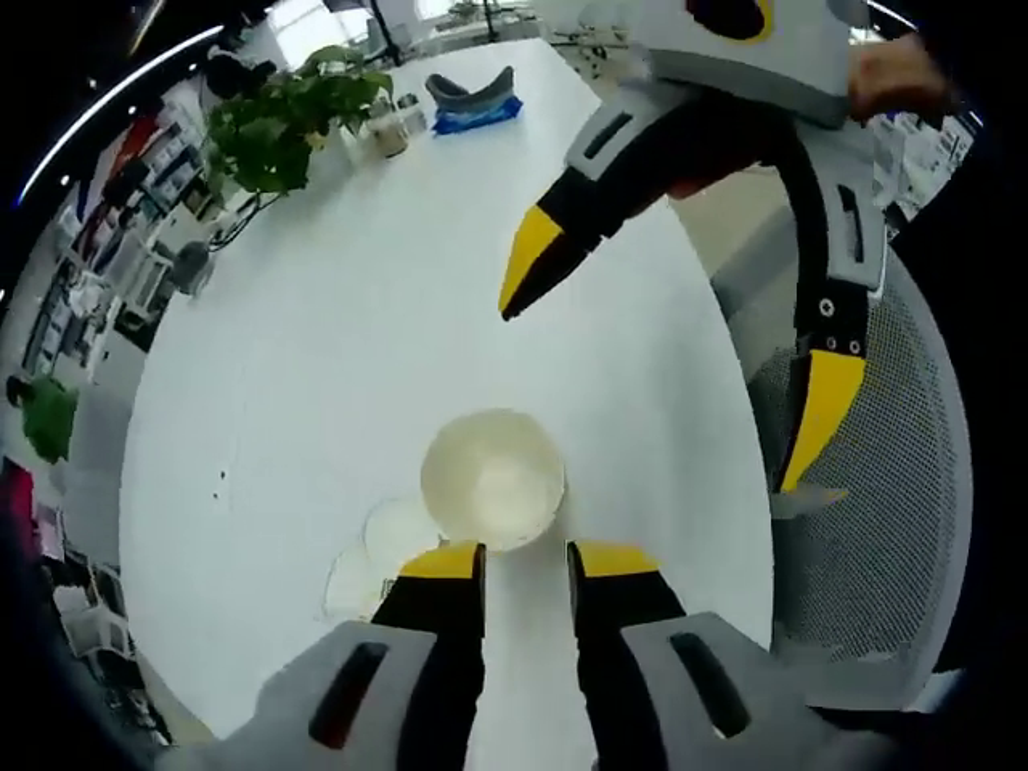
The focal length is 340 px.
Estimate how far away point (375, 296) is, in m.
0.366
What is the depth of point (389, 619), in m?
0.064
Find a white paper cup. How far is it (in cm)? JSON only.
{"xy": [493, 466], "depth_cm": 17.7}
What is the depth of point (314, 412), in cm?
31.6
